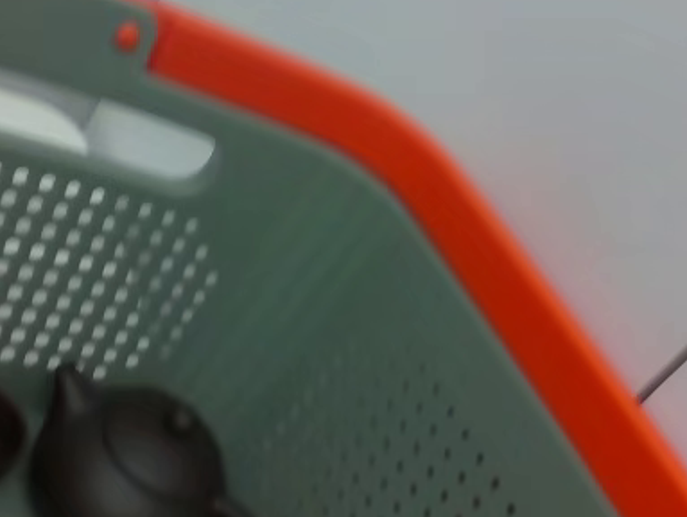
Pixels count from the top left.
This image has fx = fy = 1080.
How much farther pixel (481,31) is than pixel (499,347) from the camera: sixty-six millimetres.
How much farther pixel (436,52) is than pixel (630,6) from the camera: seventy-two millimetres.
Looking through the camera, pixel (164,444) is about four hundred sixteen millimetres away.
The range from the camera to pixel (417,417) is four hundred millimetres.
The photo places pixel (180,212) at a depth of four hundred four millimetres.
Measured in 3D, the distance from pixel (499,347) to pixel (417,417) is forty-five millimetres.
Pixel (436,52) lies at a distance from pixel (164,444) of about one hundred ninety-seven millimetres.
